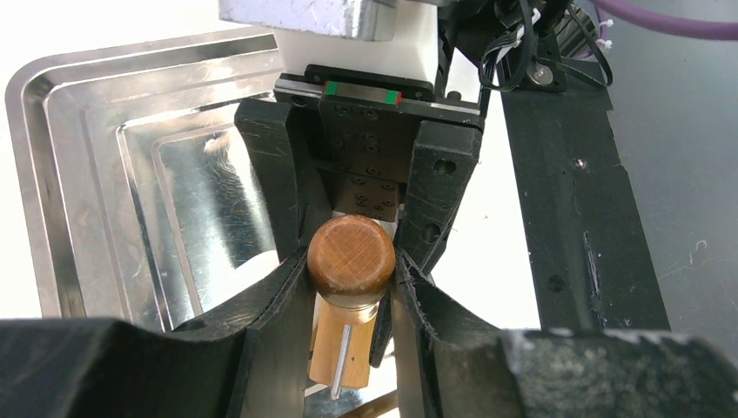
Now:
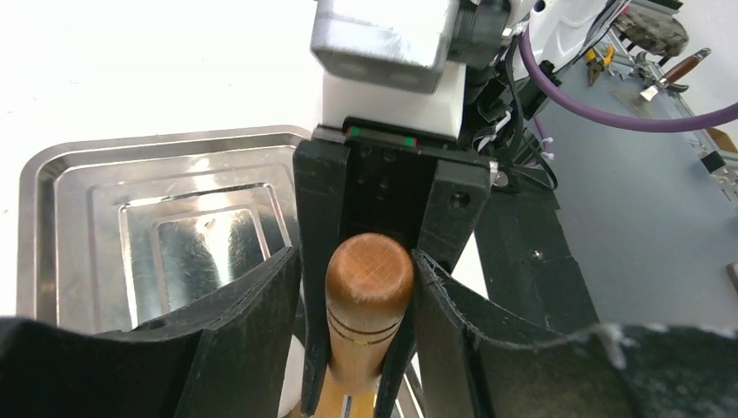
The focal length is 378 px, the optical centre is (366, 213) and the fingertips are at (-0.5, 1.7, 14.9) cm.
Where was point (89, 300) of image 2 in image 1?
[100, 229]
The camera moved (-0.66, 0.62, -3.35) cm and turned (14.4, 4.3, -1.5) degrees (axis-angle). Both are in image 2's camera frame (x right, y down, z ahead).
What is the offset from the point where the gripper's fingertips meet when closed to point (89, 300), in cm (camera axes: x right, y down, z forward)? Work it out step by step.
In image 1: (100, 229)
Lens distortion: small
Without the rotation = (100, 229) rotated by (-14.4, -4.3, 1.5) degrees = (40, 323)
Shift in x = 40 - 89 = -49 px
Pixels from centre = 40 - 366 = -326 px
Depth = (focal length * move right - pixels from centre * move ahead) / shift = (378 * (-0.66) - (-326) * (-3.35)) / (-49) = (-249.48 - 1092.1) / (-49) = -1341.58 / (-49) = 27.4 cm
Right of the camera: about -20.5 cm
Down from the camera: about 6.4 cm
Offset = (right, down, depth) - fingertips = (-20.5, 6.4, 27.4) - (-0.5, 1.7, 14.9) = (-20.0, 4.7, 12.5) cm
Between the fingers? no
